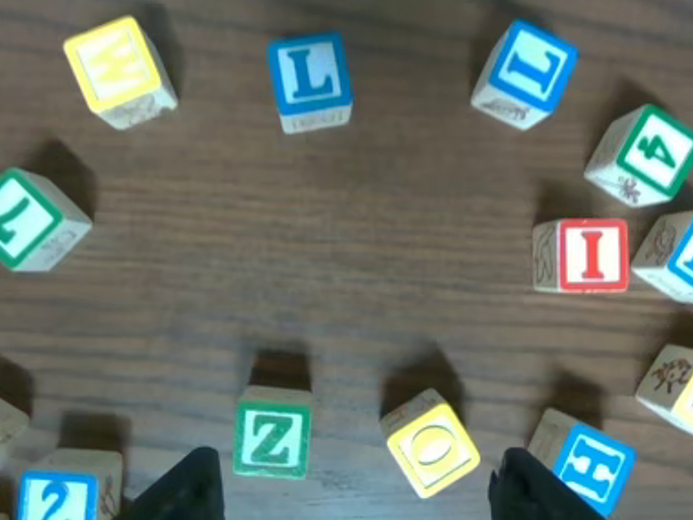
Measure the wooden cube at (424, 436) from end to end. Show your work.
Real size ≈ 3.6 cm
Opposite edges: (405, 405), (453, 482)
Size in the image = sqrt((453 - 405)^2 + (482 - 405)^2) = 91 px
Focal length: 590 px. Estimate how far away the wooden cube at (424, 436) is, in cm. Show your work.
Depth = focal length * real size / size in the image = 590 * 3.6 / 91 = 23.3 cm
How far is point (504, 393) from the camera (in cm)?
27.0
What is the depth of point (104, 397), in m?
0.260
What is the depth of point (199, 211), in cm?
26.2
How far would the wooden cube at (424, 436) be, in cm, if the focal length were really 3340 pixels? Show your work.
Depth = focal length * real size / size in the image = 3340 * 3.6 / 91 = 132.1 cm
